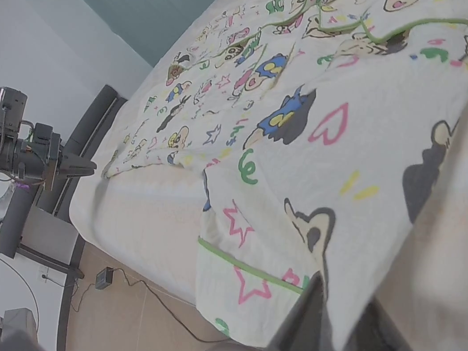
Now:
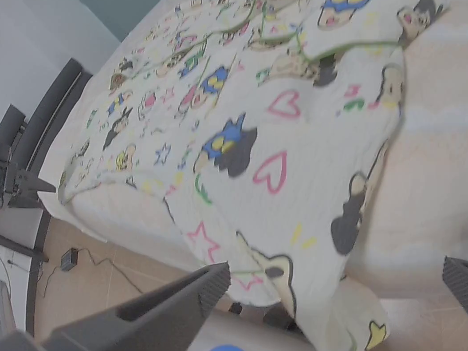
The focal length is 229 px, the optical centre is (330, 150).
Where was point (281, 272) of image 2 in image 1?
moved
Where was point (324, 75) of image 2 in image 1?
moved
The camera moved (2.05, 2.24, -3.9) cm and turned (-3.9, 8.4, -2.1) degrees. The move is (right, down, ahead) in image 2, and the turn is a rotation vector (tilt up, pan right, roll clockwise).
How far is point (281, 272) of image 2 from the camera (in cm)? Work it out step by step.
Same point in image 1: it moved, so can't triangulate
Estimated depth ≈ 10.4 cm
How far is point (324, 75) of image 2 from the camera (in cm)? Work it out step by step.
Same point in image 1: it moved, so can't triangulate
Estimated depth ≈ 15.4 cm
